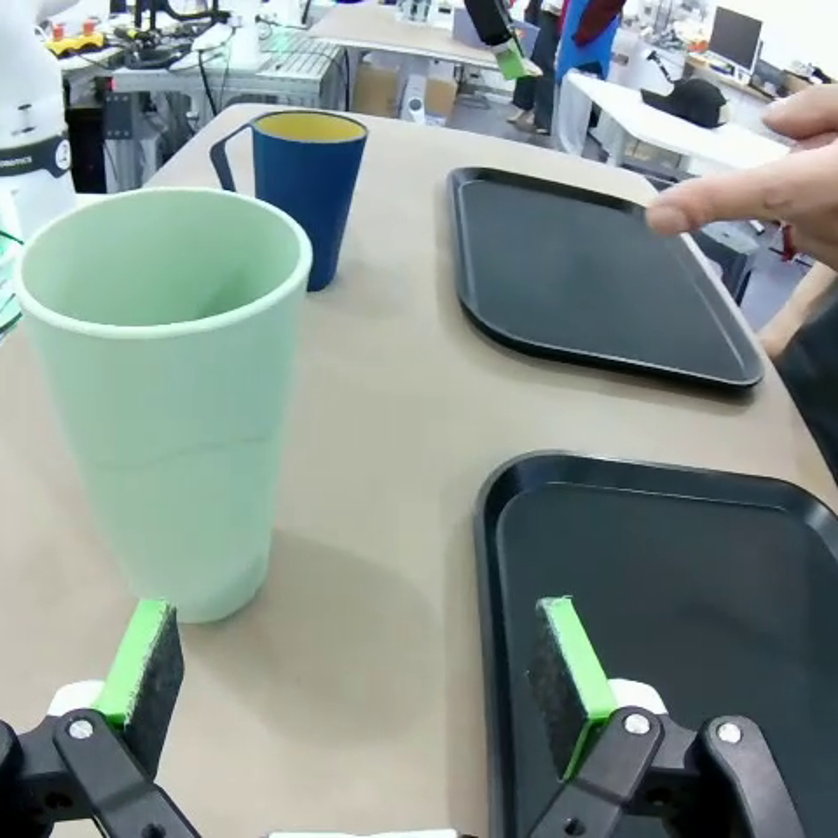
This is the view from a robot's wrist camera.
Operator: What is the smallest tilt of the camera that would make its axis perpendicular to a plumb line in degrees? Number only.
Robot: 42
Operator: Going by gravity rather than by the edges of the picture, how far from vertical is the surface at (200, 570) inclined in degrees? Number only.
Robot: 4
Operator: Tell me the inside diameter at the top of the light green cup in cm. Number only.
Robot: 8
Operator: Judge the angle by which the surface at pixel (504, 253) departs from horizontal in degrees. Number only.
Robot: 0
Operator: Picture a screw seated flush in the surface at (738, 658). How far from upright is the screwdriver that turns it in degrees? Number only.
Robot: 0
